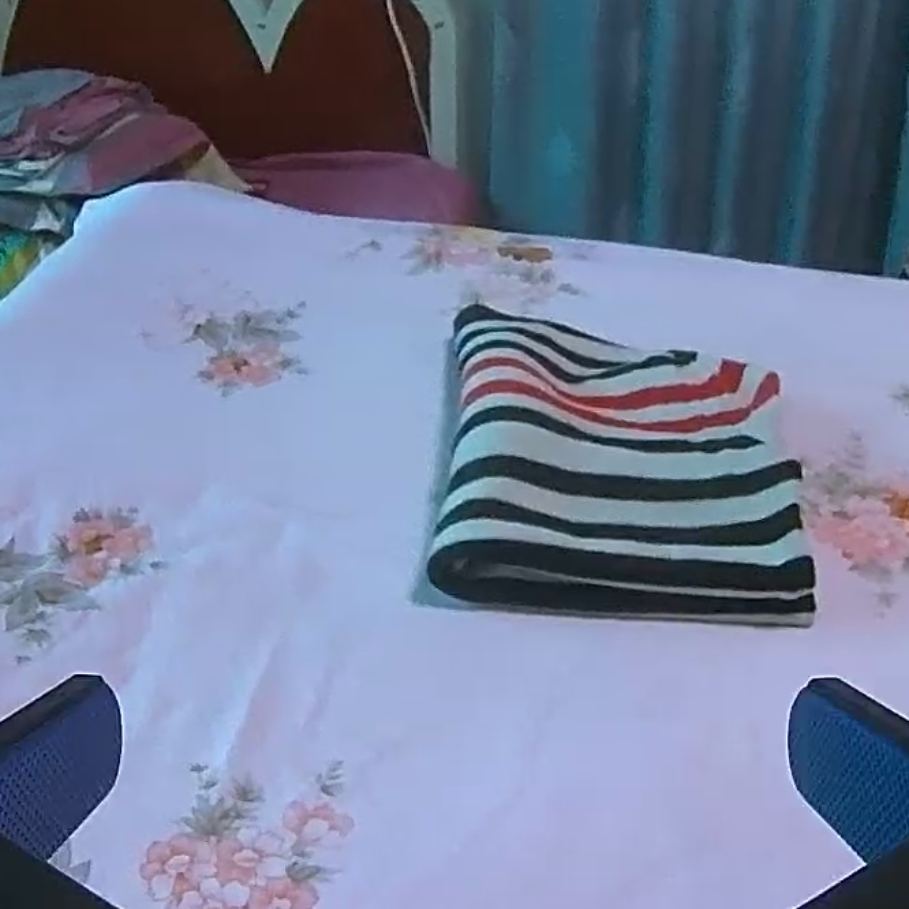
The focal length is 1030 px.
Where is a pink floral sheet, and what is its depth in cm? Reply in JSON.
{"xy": [212, 590], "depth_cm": 56.2}
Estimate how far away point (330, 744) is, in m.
0.475
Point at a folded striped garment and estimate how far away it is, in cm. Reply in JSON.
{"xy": [617, 481], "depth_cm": 60.5}
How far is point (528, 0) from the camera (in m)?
1.841
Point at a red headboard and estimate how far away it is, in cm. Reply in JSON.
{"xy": [186, 29], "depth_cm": 197.1}
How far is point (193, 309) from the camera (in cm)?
83.2
